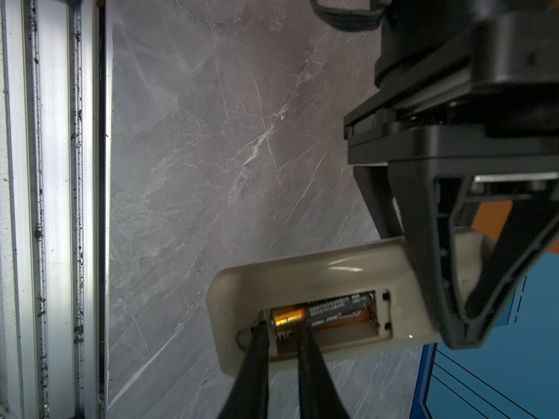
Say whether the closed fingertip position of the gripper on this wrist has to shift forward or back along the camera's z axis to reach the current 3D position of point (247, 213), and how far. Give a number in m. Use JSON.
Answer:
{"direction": "forward", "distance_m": 0.240}

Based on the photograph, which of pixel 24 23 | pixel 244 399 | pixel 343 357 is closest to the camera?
pixel 244 399

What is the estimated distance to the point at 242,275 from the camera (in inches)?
4.05

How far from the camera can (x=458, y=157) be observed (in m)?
0.068

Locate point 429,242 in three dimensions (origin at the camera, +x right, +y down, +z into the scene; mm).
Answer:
(53, 11, 82)

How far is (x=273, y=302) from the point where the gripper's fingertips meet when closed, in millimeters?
13

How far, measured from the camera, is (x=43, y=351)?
0.265 metres

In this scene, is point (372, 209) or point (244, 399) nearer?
point (244, 399)

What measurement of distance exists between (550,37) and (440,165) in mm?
32

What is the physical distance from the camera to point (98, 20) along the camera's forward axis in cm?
23.2

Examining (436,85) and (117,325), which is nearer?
(436,85)

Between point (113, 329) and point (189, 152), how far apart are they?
0.215 metres

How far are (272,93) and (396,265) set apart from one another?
0.940 ft

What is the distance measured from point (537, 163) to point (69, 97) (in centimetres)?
33.9

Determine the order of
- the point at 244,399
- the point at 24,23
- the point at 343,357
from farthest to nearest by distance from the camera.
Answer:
the point at 24,23
the point at 343,357
the point at 244,399

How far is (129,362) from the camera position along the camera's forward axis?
0.301 meters

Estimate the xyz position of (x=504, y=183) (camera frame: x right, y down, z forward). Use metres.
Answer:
(0.079, -0.008, 0.079)

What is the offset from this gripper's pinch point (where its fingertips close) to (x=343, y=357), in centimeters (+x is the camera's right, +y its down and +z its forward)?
(2.7, 1.5, 1.2)

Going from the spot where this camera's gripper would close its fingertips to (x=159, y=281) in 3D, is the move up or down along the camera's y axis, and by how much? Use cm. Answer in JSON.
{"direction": "down", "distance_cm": 3.5}

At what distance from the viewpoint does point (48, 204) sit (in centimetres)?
24.2

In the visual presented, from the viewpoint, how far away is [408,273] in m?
0.100

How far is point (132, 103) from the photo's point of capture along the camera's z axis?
0.255 metres

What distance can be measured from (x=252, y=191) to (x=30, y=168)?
0.223m

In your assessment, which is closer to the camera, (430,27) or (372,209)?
(430,27)

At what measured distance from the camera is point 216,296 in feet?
0.338

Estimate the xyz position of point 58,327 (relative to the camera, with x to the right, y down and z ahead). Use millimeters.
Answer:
(-236, 118, 264)

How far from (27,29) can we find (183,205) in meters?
0.198
